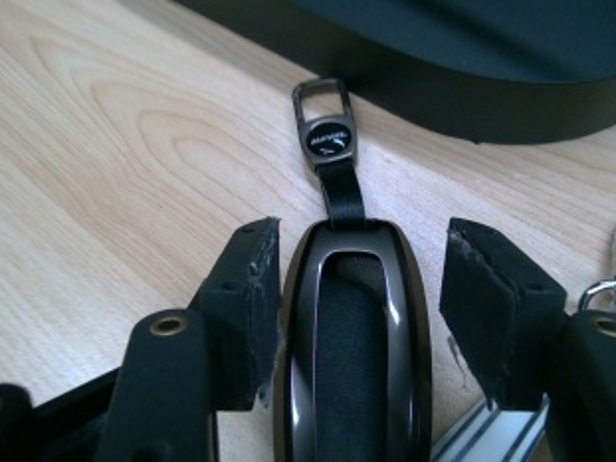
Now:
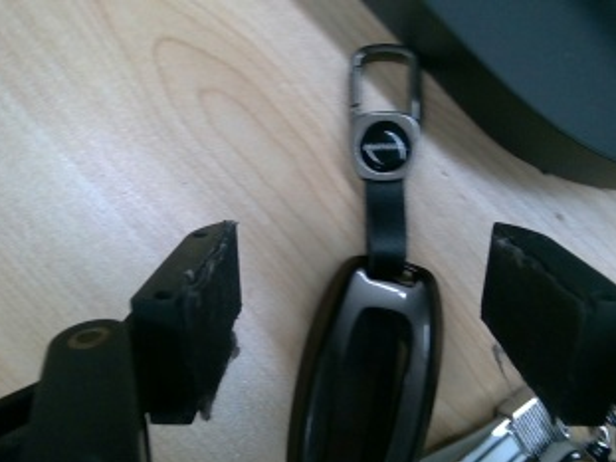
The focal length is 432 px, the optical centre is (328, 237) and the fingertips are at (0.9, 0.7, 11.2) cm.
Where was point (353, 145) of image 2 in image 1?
[304, 148]
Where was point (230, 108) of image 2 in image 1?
[199, 146]
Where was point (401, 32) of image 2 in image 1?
[326, 67]
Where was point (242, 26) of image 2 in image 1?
[206, 94]
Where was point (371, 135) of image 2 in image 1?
[315, 134]
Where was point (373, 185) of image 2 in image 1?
[325, 167]
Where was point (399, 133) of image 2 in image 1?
[339, 128]
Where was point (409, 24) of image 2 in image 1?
[333, 59]
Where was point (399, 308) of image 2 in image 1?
[365, 249]
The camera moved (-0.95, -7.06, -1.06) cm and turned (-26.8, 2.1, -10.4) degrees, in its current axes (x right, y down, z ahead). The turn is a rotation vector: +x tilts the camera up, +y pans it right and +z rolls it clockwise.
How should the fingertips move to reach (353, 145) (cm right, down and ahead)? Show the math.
Match in image 1: (304, 148)
Lens distortion: small
With the camera's turn undone = (304, 148) rotated by (26.8, -2.1, 10.4) degrees = (322, -111)
Parallax in y = -111 - 145 = -256 px
Pixels from centre = -111 - 237 = -348 px
Depth = (focal length × move down - pixels from centre × move ahead) / parallax = (432 × (-7.06) - (-348) × (-1.06)) / (-256) = (-3049.92 - 368.88) / (-256) = -3418.8 / (-256) = 13.4 cm
Right of the camera = (x - centre x) × depth / focal length = (353 - 328) × 13.4 / 432 = 0.8 cm
Down from the camera = (y - centre y) × depth / focal length = (145 - 237) × 13.4 / 432 = -2.9 cm
From the fingertips = (right, down, depth) - fingertips = (0.8, -2.9, 13.4) - (0.9, 0.7, 11.2) = (-0.1, -3.6, 2.2) cm
Between the fingers? no
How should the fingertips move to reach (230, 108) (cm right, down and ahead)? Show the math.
Match in image 1: (199, 146)
Lens distortion: small
With the camera's turn undone = (199, 146) rotated by (26.8, -2.1, 10.4) degrees = (189, -145)
Parallax in y = -145 - 108 = -253 px
Pixels from centre = -145 - 237 = -382 px
Depth = (focal length × move down - pixels from centre × move ahead) / parallax = (432 × (-7.06) - (-382) × (-1.06)) / (-253) = (-3049.92 - 404.92) / (-253) = -3454.84 / (-253) = 13.7 cm
Right of the camera = (x - centre x) × depth / focal length = (230 - 328) × 13.7 / 432 = -3.1 cm
Down from the camera = (y - centre y) × depth / focal length = (108 - 237) × 13.7 / 432 = -4.1 cm
From the fingertips = (right, down, depth) - fingertips = (-3.1, -4.1, 13.7) - (0.9, 0.7, 11.2) = (-4.0, -4.8, 2.5) cm
Between the fingers? no
